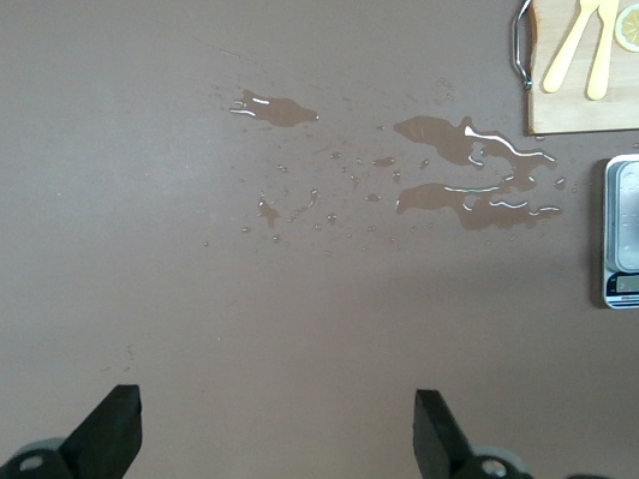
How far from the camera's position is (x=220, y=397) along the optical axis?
0.658 meters

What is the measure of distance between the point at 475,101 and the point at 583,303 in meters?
0.317

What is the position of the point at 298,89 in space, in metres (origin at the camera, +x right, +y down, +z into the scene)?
(-0.028, -0.196, 0.608)

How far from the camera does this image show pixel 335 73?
60.6 centimetres

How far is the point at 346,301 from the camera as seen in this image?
64.4 cm

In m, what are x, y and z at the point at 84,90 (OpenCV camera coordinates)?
(-0.310, -0.196, 0.601)

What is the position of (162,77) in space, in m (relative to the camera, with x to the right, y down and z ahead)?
(-0.205, -0.212, 0.602)

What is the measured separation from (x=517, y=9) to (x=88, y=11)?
0.553 m

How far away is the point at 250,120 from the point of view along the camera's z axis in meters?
0.611

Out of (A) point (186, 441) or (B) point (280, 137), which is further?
(A) point (186, 441)

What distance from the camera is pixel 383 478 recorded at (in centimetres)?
67.6

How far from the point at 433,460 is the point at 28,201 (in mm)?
659

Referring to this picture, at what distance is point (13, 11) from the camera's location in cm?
58.7

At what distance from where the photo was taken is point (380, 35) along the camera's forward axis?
602mm

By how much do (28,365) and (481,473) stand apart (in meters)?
0.712

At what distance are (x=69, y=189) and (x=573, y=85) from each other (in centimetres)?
67.5

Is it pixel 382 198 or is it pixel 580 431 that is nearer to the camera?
pixel 382 198

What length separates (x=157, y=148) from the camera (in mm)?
613

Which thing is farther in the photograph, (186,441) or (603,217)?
(186,441)

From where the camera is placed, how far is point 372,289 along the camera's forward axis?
64.3 centimetres

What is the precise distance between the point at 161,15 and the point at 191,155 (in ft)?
0.600
